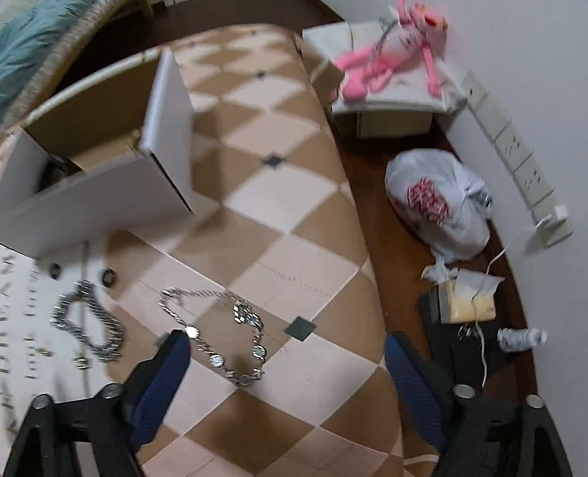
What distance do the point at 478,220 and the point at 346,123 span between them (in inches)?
16.05

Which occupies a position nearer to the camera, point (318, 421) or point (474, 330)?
point (318, 421)

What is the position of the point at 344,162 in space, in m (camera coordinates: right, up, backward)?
(0.140, 0.213, -0.741)

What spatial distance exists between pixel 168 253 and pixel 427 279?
1.983 feet

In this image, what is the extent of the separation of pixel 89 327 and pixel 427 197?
56.1 cm

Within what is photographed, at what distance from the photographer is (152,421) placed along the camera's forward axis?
65 mm

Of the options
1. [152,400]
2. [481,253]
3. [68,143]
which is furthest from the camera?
[481,253]

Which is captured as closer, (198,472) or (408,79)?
(198,472)

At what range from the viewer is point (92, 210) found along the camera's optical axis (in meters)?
0.149

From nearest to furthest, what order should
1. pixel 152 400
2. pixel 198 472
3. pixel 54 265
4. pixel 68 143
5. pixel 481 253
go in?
pixel 152 400
pixel 198 472
pixel 54 265
pixel 68 143
pixel 481 253

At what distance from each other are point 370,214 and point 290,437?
1.999ft

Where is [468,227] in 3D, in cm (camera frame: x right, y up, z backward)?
(37.8, 3.1, -51.5)

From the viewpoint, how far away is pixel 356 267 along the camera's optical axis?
6.65 inches

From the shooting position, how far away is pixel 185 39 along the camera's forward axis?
0.302 meters

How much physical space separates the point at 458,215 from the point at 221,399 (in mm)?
542

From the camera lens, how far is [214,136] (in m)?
0.215

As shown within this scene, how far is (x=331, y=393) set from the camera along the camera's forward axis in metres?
0.140

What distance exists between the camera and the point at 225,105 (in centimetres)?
23.1

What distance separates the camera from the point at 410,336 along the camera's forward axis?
56.4cm

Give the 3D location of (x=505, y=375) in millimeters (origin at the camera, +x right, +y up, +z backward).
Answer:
(544, -332, -482)

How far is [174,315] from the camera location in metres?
0.158

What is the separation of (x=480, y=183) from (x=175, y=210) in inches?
23.65

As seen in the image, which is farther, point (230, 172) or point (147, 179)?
point (230, 172)
